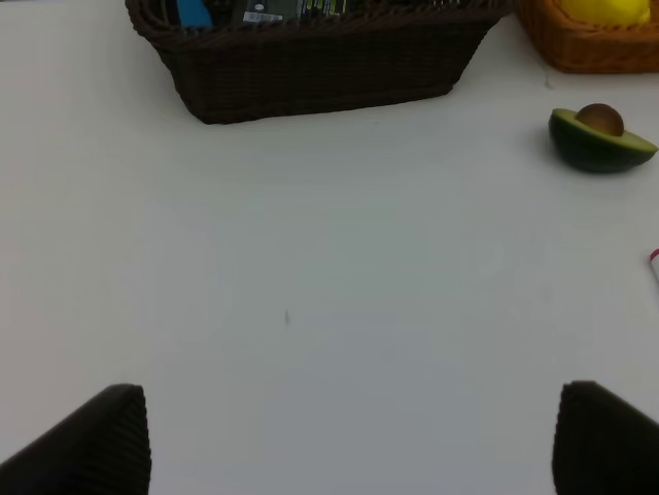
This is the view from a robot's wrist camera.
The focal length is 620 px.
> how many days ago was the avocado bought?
I can't tell from the photo when it was bought.
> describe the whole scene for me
A mostly empty white surface is seen from above, with two dark gripper fingers at the bottom corners. A dark woven basket holding a few items sits along the top edge, and part of a lighter brown basket with something yellow in it is at the top right. A halved avocado with its pit lies on the right, and a small piece of a pale object with a pinkish-red edge pokes in from the right side.
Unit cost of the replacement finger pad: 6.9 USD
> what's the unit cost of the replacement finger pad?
The replacement finger pad costs 6.9 USD per unit.
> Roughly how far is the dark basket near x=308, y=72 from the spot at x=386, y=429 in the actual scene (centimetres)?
About 28.3 cm, straight-line.
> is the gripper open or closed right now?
Open, fingers wide apart
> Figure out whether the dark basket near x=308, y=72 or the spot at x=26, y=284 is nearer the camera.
Closer: the spot at x=26, y=284
